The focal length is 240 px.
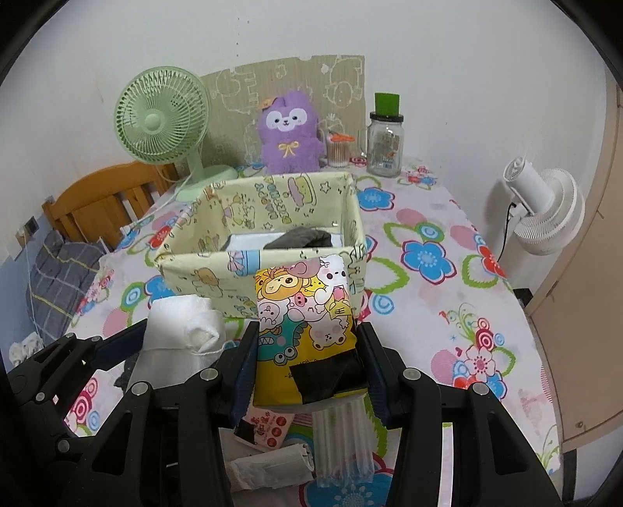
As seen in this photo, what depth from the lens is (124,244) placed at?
0.40 m

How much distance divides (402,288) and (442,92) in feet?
1.81

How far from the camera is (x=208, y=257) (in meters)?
0.19

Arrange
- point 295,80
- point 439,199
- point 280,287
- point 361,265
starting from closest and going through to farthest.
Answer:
point 280,287 < point 361,265 < point 439,199 < point 295,80

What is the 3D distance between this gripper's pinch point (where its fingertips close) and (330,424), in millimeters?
108

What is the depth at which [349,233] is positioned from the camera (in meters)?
0.23

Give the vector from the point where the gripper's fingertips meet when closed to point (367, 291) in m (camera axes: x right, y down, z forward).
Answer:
(0.066, -0.008, 0.142)

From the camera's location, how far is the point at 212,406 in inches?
2.52

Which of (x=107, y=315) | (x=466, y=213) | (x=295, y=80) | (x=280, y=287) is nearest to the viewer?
(x=280, y=287)

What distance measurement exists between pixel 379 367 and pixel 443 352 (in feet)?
0.57

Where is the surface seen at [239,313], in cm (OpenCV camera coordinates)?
(-7.4, 4.9, 24.4)

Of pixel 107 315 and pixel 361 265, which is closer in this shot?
pixel 361 265

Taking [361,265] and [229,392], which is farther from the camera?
[361,265]

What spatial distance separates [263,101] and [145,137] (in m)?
0.30

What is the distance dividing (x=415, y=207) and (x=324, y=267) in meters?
0.34

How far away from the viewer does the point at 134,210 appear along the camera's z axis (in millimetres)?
681

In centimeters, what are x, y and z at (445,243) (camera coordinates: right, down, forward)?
(20.3, -3.5, 31.9)

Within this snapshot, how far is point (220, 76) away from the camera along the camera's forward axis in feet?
1.42

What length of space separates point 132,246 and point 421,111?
748 mm

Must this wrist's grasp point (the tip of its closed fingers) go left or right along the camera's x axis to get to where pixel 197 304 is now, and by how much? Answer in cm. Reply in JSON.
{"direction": "left", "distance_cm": 6.4}

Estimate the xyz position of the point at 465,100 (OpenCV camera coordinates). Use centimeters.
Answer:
(41.7, -44.6, 42.3)

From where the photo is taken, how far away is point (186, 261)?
0.617 ft

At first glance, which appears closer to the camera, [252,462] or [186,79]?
[252,462]

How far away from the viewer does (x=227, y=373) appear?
0.254ft

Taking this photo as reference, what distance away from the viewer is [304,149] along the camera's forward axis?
1.528ft

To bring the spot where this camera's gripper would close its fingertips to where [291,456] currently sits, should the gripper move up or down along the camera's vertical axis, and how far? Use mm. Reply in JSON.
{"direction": "down", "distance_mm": 105}

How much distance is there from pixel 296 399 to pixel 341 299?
0.166ft
